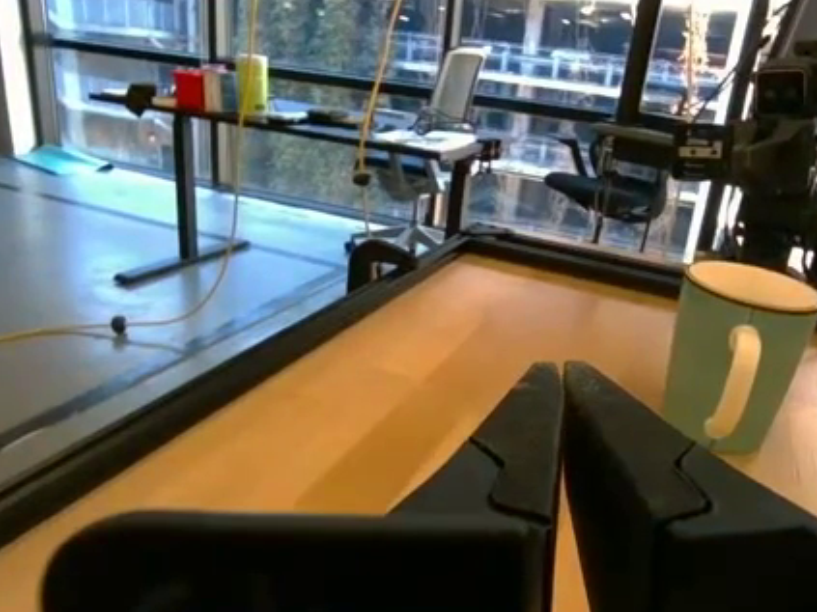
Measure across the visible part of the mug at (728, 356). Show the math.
Physical size ≈ 8.3 cm
Edges: (672, 342), (793, 373)
Apparent size = √((793 − 672)² + (373 − 342)²) = 125 px
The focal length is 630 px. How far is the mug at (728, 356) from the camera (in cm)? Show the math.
Depth = focal length × physical size / apparent size = 630 × 8.3 / 125 = 41.8 cm
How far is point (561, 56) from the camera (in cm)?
315.3
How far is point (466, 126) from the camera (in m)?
2.728
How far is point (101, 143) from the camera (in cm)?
417.8
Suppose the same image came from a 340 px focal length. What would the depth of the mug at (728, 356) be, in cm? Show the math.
Depth = focal length × physical size / apparent size = 340 × 8.3 / 125 = 22.6 cm
